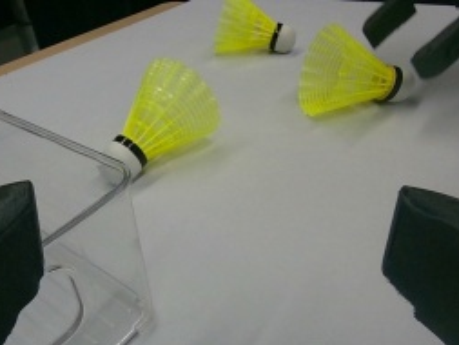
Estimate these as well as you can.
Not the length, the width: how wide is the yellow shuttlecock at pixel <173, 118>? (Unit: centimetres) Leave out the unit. 4.9
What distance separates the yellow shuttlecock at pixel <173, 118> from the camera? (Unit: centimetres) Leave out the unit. 25.7
